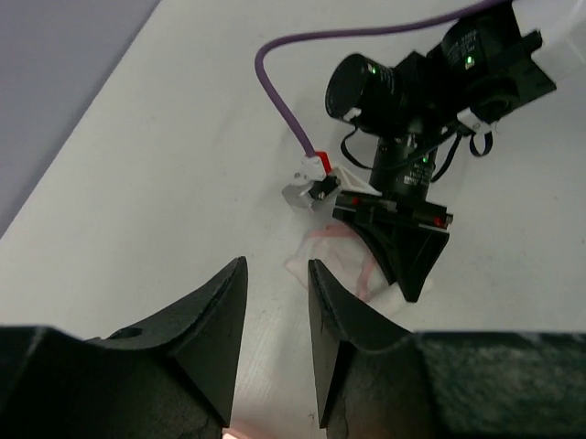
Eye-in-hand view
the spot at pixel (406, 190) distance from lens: 339 millimeters
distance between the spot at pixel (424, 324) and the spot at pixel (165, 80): 447 millimeters
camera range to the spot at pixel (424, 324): 381 millimeters
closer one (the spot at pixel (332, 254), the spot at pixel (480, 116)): the spot at pixel (480, 116)
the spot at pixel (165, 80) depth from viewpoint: 487 millimeters
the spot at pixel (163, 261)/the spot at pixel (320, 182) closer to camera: the spot at pixel (320, 182)
